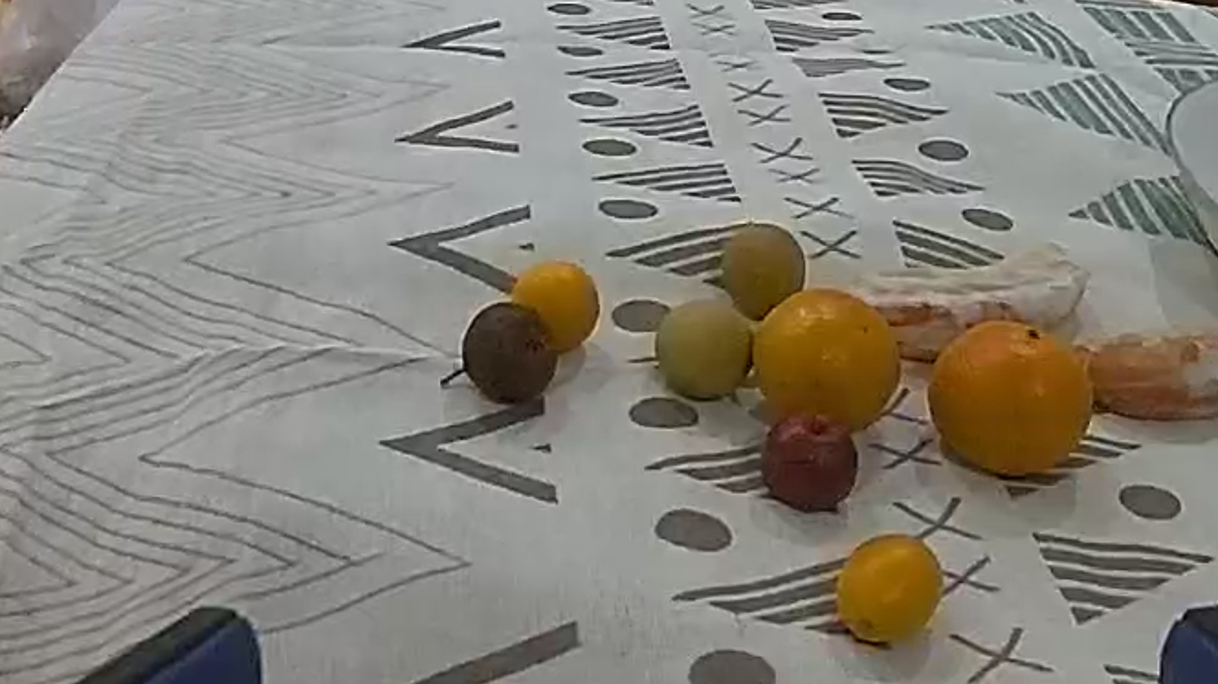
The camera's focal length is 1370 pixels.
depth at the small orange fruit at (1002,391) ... 14 in
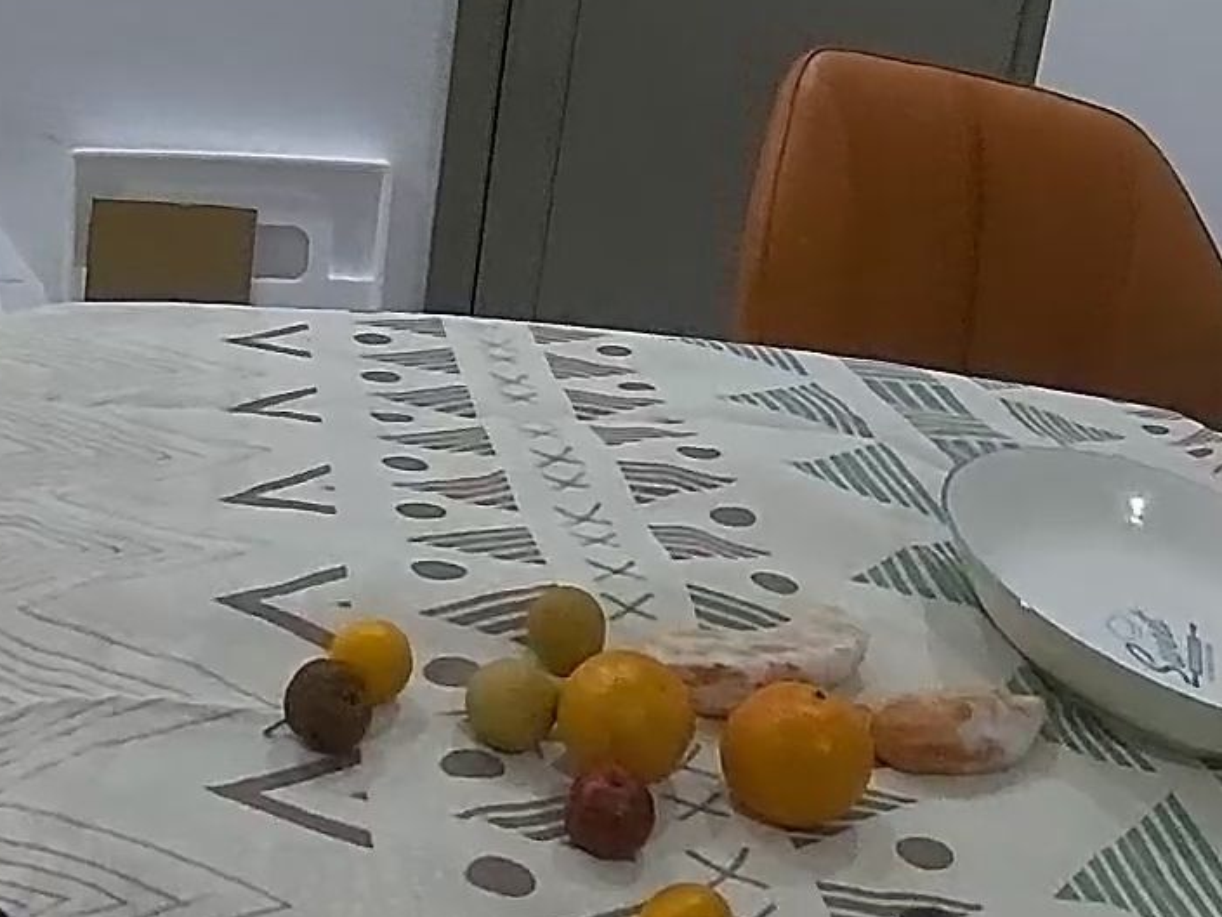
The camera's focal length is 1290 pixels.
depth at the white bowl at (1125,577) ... 20 in
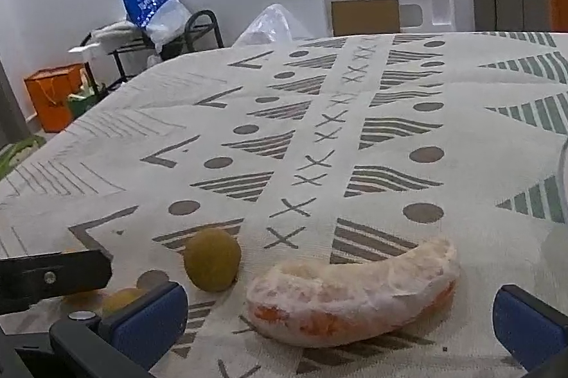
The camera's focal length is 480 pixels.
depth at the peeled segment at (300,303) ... 7 in
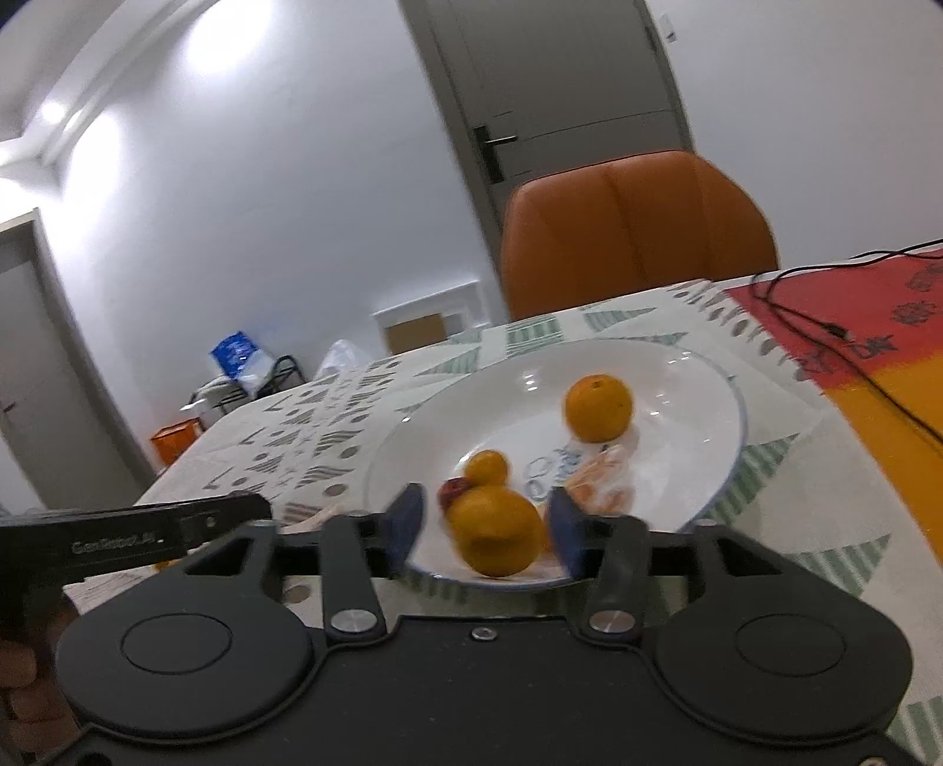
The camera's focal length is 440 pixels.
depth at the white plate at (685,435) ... 9 in
